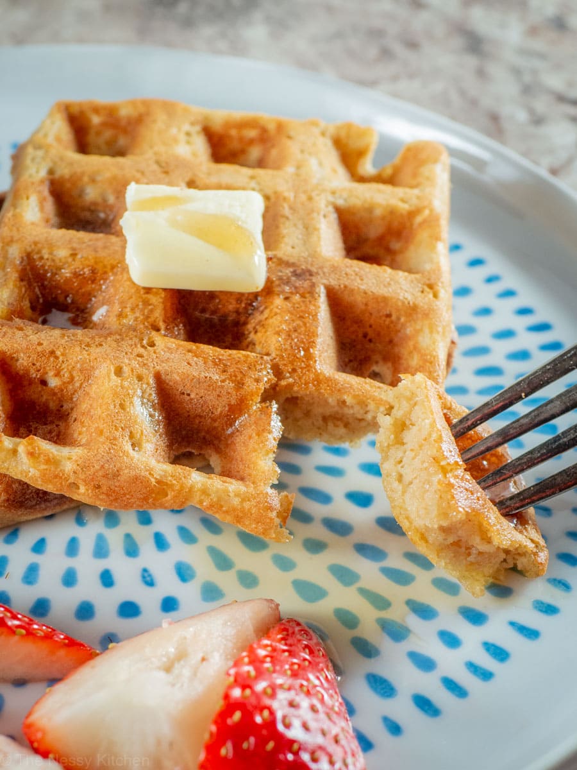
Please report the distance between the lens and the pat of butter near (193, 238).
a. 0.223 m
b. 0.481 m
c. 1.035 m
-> a
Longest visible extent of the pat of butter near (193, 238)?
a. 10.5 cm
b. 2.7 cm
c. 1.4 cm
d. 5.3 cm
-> b
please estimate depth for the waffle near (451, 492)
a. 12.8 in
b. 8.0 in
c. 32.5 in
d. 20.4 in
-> b
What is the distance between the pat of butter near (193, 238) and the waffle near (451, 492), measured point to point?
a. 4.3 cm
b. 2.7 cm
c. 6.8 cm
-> c
